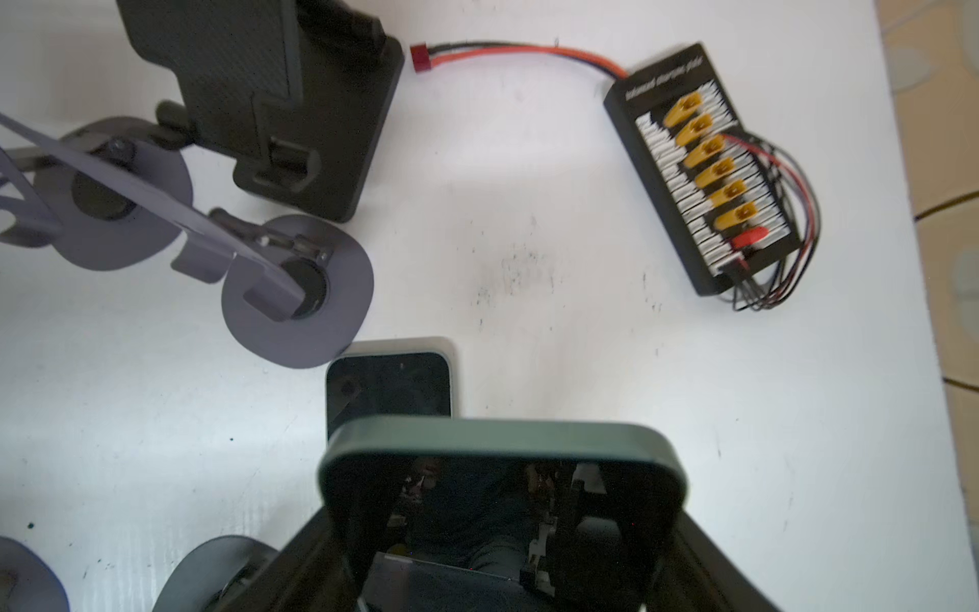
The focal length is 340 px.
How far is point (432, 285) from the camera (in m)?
0.22
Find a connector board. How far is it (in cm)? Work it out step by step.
Position in the image: (715, 196)
Edges: (651, 65), (753, 272)
Size in the image = sqrt((753 - 651)^2 + (272 - 65)^2) = 231 px
Real size ≈ 14.2 cm
Depth = focal length * real size / size in the image = 340 * 14.2 / 231 = 20.9 cm
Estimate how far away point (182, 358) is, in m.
0.20
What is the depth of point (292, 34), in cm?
12.7
